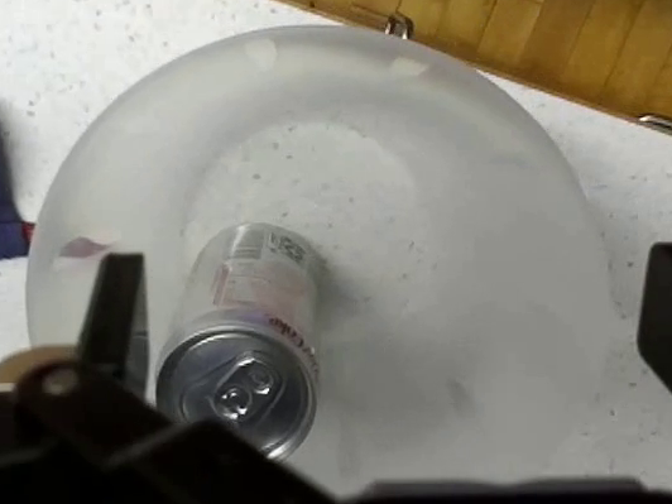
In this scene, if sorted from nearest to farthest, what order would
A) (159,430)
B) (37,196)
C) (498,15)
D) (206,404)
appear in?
(159,430)
(206,404)
(37,196)
(498,15)

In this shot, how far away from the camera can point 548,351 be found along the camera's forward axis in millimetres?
376

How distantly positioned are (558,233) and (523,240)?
1.9 cm

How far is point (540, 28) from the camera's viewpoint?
49.07 inches

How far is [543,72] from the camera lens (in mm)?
1265

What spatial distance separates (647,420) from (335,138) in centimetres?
19.0

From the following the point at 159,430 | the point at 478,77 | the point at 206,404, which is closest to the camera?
the point at 159,430

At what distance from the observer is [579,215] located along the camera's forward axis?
356mm

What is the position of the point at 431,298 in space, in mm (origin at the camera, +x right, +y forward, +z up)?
(40, 413, -20)

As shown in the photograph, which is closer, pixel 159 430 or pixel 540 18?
pixel 159 430

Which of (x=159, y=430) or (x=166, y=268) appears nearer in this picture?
(x=159, y=430)

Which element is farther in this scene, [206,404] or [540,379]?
[540,379]

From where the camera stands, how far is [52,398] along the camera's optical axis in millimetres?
110

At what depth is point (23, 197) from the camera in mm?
394

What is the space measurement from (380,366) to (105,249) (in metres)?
0.131

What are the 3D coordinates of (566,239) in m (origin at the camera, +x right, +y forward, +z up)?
(0.086, 0.365, 0.005)

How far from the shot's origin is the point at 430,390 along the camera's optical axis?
0.404 m

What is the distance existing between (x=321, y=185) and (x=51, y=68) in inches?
4.94

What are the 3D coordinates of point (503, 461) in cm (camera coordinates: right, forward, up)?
(6.4, 37.8, -8.1)

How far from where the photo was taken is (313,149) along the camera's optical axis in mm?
395

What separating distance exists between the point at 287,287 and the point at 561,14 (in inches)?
39.40

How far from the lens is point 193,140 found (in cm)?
37.6
